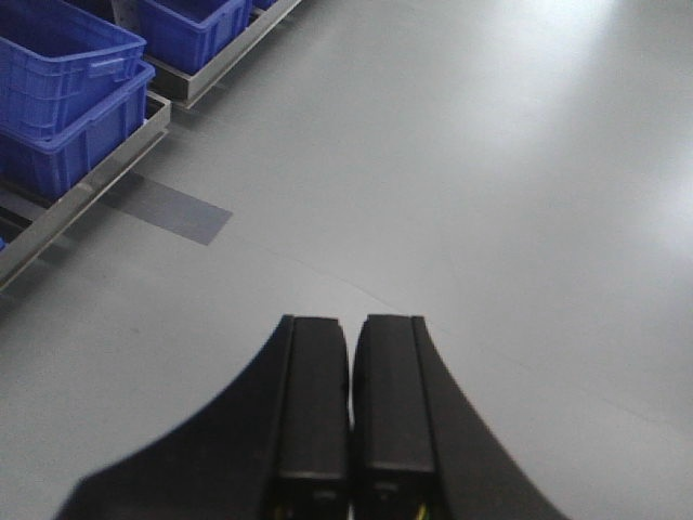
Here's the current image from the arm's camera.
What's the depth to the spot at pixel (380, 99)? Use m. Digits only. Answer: 2.0
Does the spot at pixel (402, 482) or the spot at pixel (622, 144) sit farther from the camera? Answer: spot at pixel (622, 144)
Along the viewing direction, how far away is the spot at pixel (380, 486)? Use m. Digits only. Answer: 0.1
